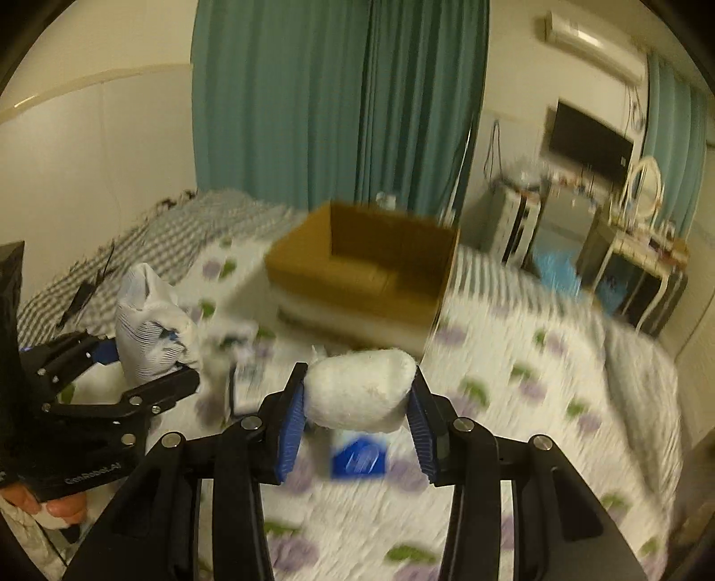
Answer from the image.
- Order the surface at column 582, row 389 and the surface at column 341, row 136 by distance to the camera: which is closest? Answer in a sentence.
- Looking at the surface at column 582, row 389 and the surface at column 341, row 136, the camera sits closer to the surface at column 582, row 389.
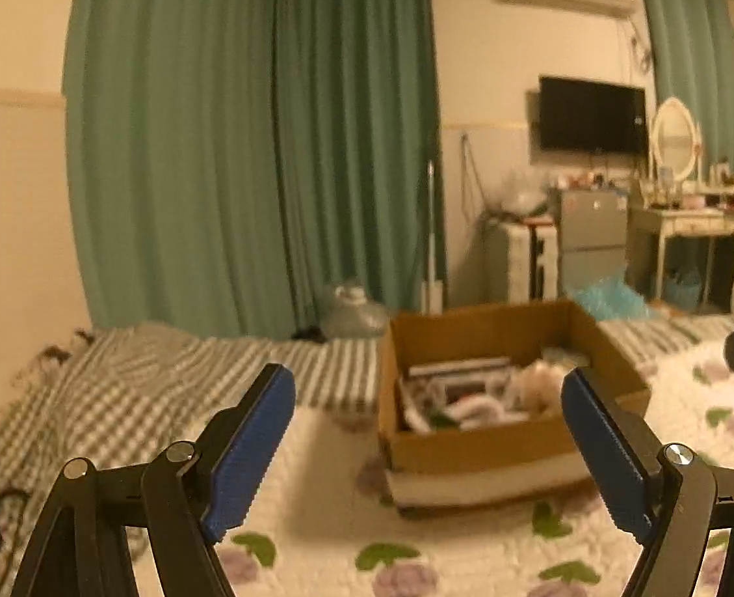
- Order the surface at column 513, row 167 and the surface at column 309, row 537 by distance to the camera: which is closest? Answer in a sentence.
- Looking at the surface at column 513, row 167 and the surface at column 309, row 537, the camera sits closer to the surface at column 309, row 537.
